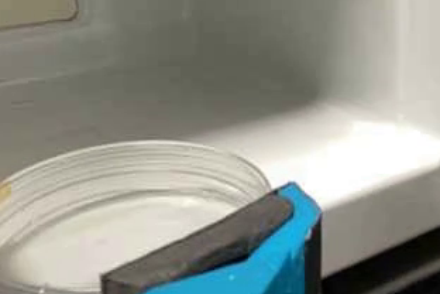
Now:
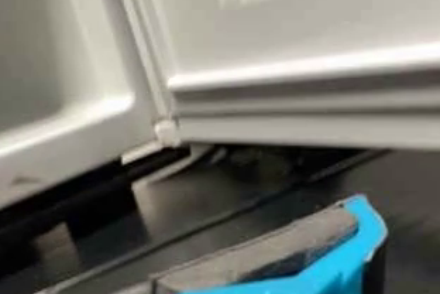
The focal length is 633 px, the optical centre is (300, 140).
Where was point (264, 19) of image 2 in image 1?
out of view
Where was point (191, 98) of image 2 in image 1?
out of view
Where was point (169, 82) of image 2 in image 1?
out of view
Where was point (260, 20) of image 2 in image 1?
out of view
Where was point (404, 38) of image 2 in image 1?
out of view
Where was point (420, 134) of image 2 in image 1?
out of view
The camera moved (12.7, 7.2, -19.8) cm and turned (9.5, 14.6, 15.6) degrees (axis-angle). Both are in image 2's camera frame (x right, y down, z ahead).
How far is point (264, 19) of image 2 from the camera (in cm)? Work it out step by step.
In image 1: out of view, so can't triangulate
Estimated depth: about 34.4 cm
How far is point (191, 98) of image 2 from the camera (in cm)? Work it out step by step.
In image 1: out of view, so can't triangulate
Estimated depth: about 43.2 cm
